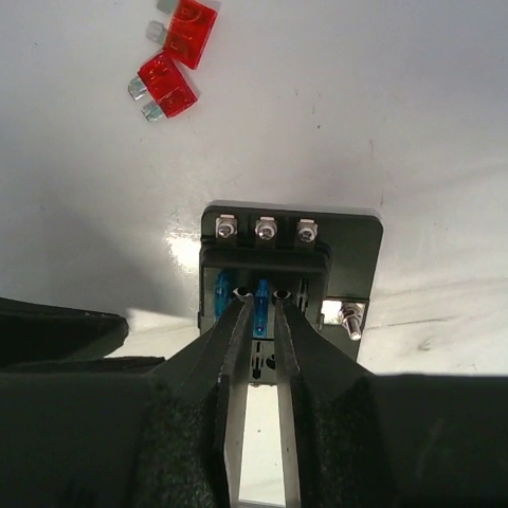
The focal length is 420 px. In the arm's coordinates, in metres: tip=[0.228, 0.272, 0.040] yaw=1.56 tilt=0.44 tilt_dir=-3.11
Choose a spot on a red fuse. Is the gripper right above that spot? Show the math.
Red fuse: at (160, 78)
Going straight down, the gripper lands at: (255, 297)
Gap right in the picture ≈ -0.032 m
Gap up in the picture ≈ 0.075 m
Picture right, in the arm's axes = (cos(yaw), sin(yaw)) = (cos(1.56), sin(1.56)) = (0.011, 1.000)
Picture up, in the arm's axes = (-sin(yaw), cos(yaw)) = (-1.000, 0.011)
Move = gap right * picture right + gap up * picture up = -0.032 * (0.011, 1.000) + 0.075 * (-1.000, 0.011) = (-0.075, -0.031) m
Target = tip + move = (0.228, 0.272) + (-0.075, -0.031) = (0.153, 0.241) m
Distance to move = sqrt((-0.075)^2 + (-0.031)^2) = 0.081 m
Lined up (within 0.02 m)? 0.081 >= 0.02, so no
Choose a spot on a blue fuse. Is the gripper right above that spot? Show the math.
Blue fuse: at (261, 301)
Going straight down, the gripper lands at: (255, 297)
Gap right in the picture ≈ 0.003 m
Gap up in the picture ≈ -0.001 m
Picture right, in the arm's axes = (cos(yaw), sin(yaw)) = (cos(1.56), sin(1.56)) = (0.011, 1.000)
Picture up, in the arm's axes = (-sin(yaw), cos(yaw)) = (-1.000, 0.011)
Move = gap right * picture right + gap up * picture up = 0.003 * (0.011, 1.000) + (-0.001) * (-1.000, 0.011) = (0.001, 0.003) m
Target = tip + move = (0.228, 0.272) + (0.001, 0.003) = (0.229, 0.275) m
Distance to move = sqrt(0.001^2 + 0.003^2) = 0.003 m
Lined up (within 0.02 m)? 0.003 < 0.02, so yes
